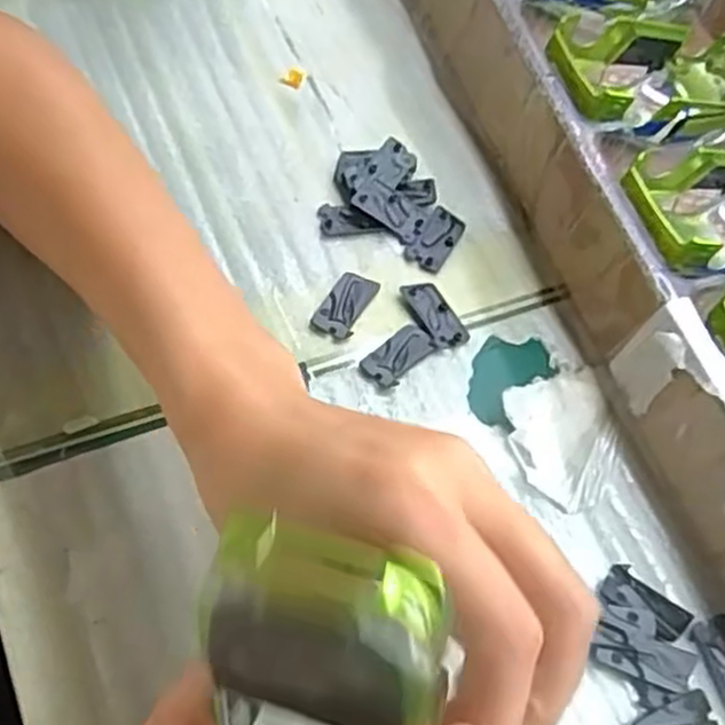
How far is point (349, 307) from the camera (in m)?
0.343
